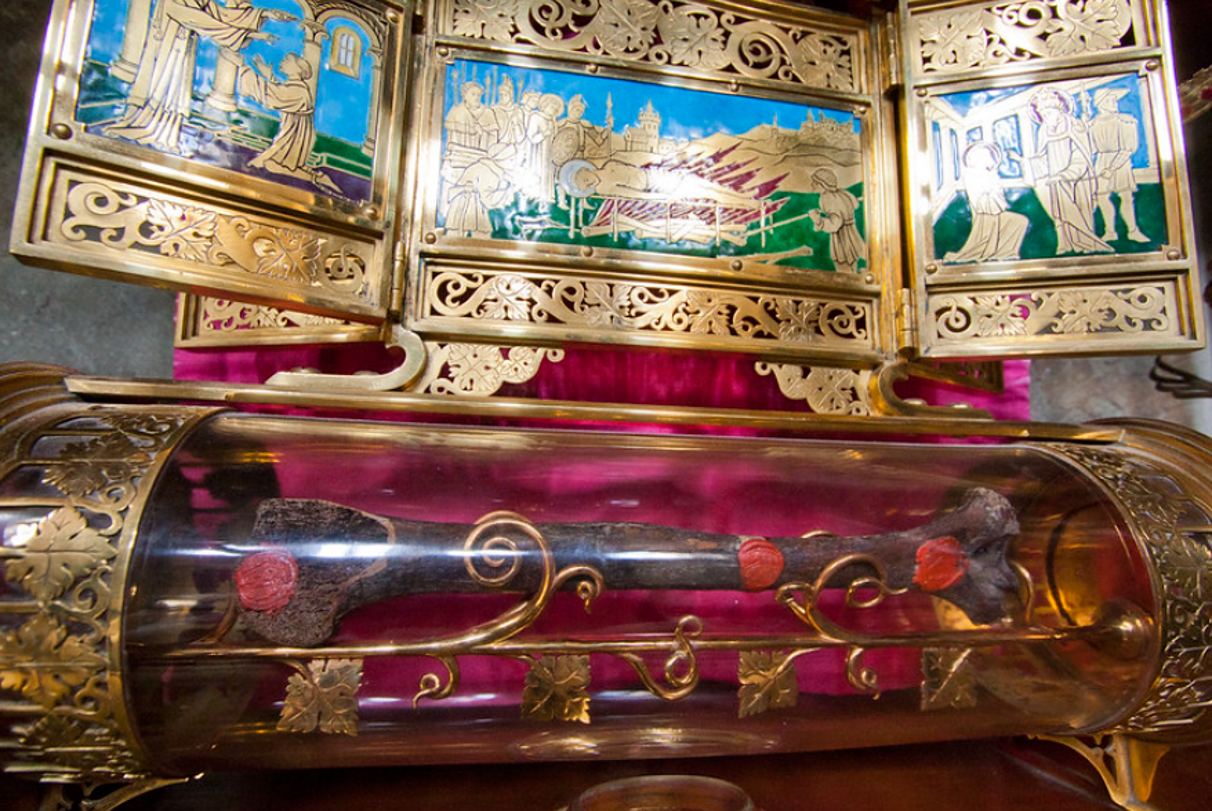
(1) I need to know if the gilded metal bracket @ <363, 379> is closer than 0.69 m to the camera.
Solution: Yes.
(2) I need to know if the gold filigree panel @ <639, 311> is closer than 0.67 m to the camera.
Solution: Yes.
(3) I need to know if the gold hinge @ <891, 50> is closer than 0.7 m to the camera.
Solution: Yes.
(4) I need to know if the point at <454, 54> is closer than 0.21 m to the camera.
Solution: No.
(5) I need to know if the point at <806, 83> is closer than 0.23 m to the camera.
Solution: No.
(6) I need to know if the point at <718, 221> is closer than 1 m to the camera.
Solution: Yes.
